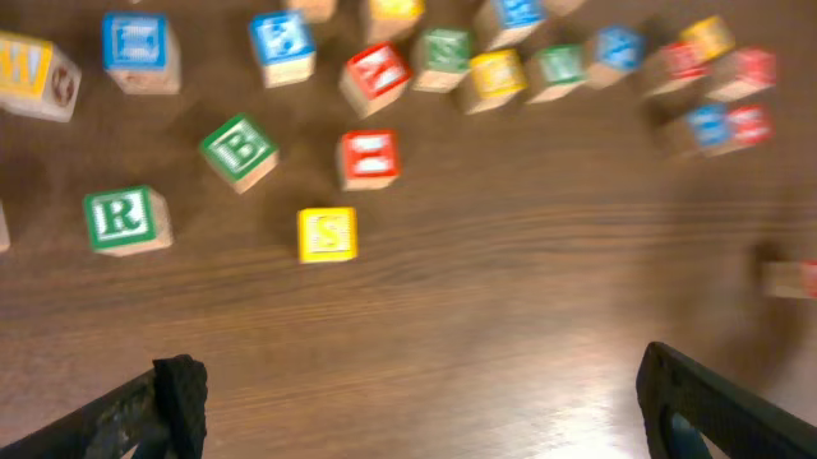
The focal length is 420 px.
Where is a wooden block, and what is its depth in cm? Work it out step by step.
Pixel: (239, 151)
Edge pixels: (220, 127), (261, 176)
Span in the image = sqrt((261 - 220)^2 + (176 - 127)^2) = 64 px
Physical span: about 3.5 cm
Depth = focal length * physical span / span in the image = 420 * 3.5 / 64 = 23.0 cm
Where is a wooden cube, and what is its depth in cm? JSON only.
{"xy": [41, 77], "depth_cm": 21.3}
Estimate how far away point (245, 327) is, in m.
0.252
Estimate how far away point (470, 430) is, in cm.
28.0
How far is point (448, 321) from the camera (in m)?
0.286
